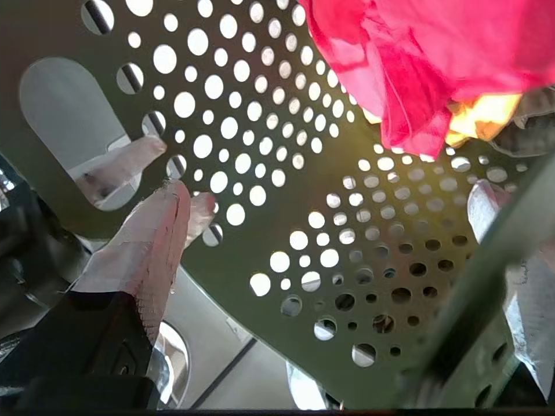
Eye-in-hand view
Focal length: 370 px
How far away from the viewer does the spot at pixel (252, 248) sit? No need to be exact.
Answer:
~0.37 metres
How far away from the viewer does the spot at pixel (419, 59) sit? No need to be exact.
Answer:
~0.25 metres
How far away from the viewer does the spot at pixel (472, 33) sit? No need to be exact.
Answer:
~0.21 metres
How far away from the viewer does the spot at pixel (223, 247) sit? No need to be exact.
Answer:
~0.35 metres
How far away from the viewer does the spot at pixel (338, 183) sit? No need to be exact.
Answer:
~0.43 metres
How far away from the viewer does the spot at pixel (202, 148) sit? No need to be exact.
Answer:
~0.32 metres
